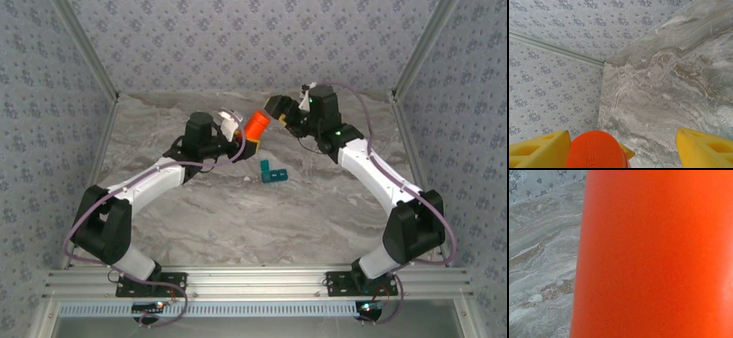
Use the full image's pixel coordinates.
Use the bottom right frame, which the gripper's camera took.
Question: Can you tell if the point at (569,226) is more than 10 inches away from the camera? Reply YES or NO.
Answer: YES

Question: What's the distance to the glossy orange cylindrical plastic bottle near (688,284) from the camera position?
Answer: 43 millimeters

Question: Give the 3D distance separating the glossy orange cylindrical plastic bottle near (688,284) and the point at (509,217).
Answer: 475 millimeters

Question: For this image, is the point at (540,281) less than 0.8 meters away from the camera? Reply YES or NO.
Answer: YES

